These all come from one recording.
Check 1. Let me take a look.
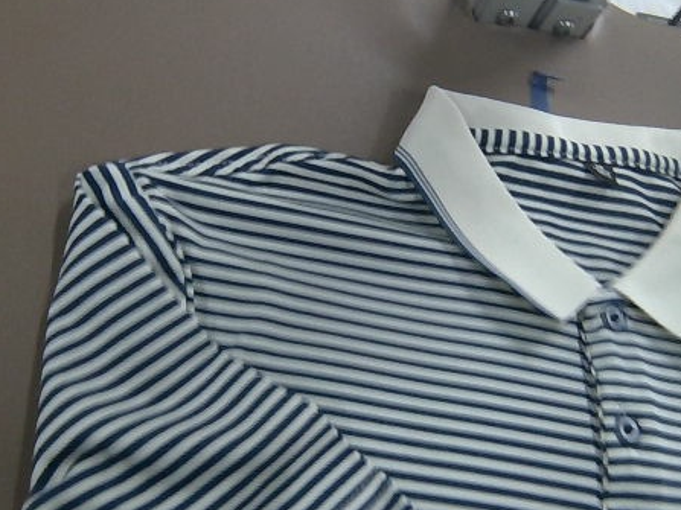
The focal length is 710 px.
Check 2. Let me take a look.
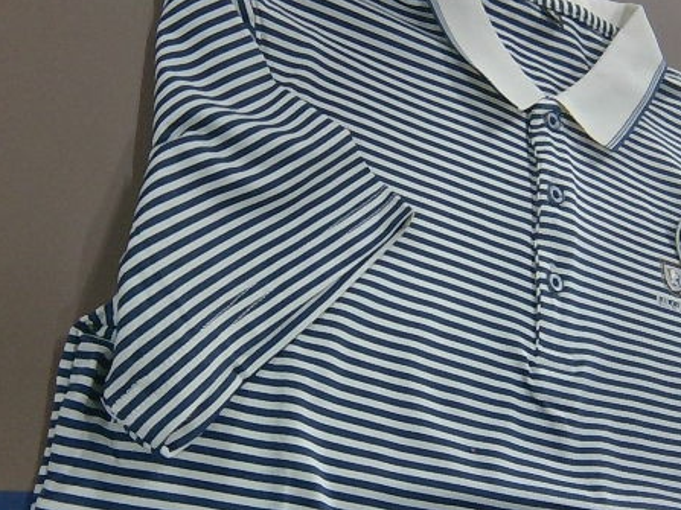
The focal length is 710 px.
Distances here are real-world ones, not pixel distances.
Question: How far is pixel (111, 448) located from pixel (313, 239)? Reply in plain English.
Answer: The estimated distance from pixel (313, 239) to pixel (111, 448) is 117 mm.

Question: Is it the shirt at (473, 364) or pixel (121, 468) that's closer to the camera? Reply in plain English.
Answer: In the depth comparison of the shirt at (473, 364) and pixel (121, 468), the closer one is pixel (121, 468).

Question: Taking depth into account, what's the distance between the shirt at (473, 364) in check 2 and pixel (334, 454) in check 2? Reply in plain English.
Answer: The Euclidean distance from the shirt at (473, 364) in check 2 to pixel (334, 454) in check 2 measures 82 mm.

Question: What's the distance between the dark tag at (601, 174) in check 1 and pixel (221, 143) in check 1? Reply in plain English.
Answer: distance from the dark tag at (601, 174) in check 1 to pixel (221, 143) in check 1 is roughly 170 mm

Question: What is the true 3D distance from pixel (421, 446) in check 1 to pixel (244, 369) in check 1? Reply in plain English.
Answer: The actual distance between pixel (421, 446) in check 1 and pixel (244, 369) in check 1 is close to 67 mm.

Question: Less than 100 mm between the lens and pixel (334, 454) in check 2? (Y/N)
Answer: N

